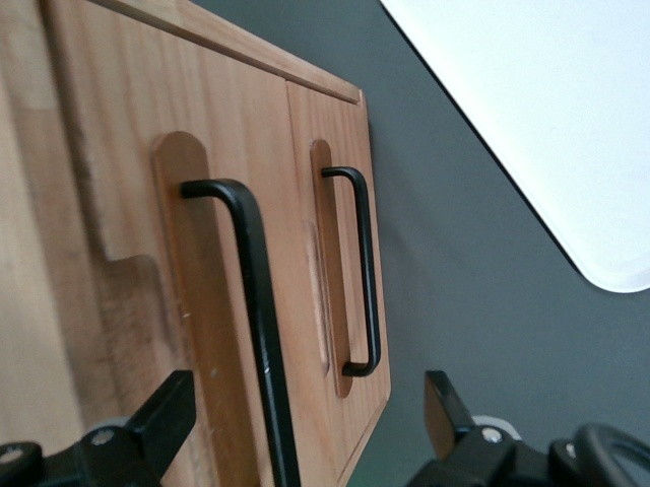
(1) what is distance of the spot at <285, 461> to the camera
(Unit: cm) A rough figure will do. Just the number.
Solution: 17
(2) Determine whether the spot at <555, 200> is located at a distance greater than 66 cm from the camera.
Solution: no
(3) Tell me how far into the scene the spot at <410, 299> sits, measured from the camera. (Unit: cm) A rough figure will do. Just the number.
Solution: 42
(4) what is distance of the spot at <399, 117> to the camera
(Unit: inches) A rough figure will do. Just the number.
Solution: 15
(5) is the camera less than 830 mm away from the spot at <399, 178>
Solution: yes
